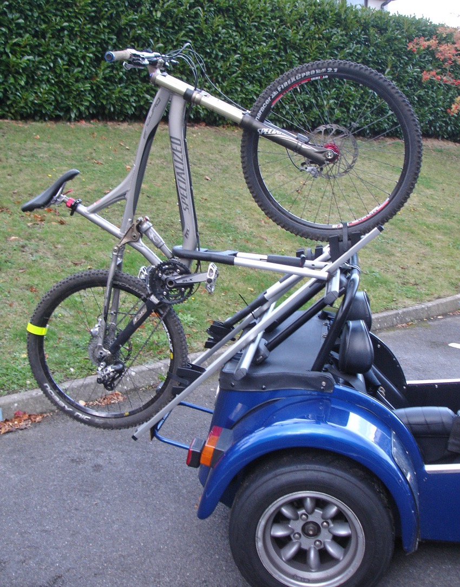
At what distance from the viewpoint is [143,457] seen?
3615 mm

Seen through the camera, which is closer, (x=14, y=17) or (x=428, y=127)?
(x=14, y=17)

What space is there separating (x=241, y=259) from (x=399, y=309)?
4.18 meters

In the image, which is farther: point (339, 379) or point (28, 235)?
point (28, 235)

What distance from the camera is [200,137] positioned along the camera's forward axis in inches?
415

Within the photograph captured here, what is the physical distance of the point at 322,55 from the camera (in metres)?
10.6

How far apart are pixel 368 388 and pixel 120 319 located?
142 cm

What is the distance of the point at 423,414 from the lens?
291 cm

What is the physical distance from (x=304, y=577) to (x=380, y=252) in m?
5.88

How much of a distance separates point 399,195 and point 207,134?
27.9 feet

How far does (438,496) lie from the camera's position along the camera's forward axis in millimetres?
2518

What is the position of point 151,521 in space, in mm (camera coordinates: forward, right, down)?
(3035, -417, 1212)

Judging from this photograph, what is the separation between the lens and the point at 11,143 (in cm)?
845

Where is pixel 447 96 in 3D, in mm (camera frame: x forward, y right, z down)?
(12922, 4934, -4461)

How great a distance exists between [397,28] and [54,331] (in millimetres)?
11350

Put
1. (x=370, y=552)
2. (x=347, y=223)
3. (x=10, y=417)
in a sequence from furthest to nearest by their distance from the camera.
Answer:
(x=10, y=417) > (x=347, y=223) > (x=370, y=552)

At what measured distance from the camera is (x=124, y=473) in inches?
135

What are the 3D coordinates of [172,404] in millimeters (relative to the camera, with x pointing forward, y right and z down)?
(2846, -288, 555)

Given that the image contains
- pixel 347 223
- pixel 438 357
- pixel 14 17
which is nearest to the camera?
pixel 347 223

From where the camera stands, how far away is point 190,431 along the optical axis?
155 inches

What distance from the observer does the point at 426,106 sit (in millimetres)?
12758

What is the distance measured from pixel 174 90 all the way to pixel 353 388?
5.56ft

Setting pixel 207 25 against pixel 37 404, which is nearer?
pixel 37 404
